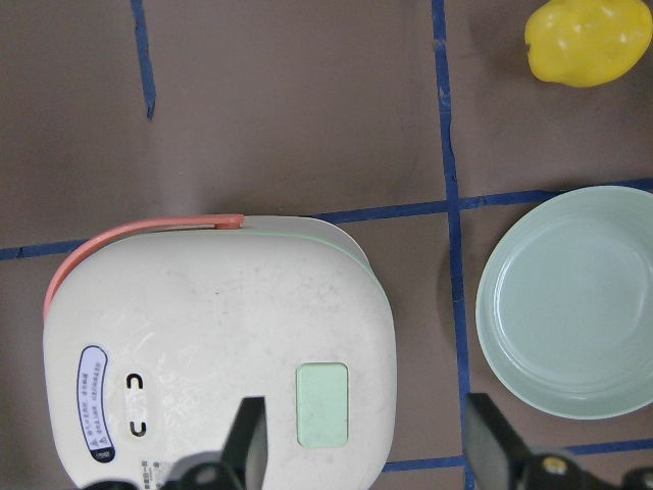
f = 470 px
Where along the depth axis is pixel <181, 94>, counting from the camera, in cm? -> 39.4 cm.
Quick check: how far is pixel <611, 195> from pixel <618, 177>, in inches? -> 1.2 in.
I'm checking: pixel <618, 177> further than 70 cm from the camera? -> No.
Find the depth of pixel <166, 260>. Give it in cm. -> 23.5 cm.
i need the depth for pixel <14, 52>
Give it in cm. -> 39.3 cm.
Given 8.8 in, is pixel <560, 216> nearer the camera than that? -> No.
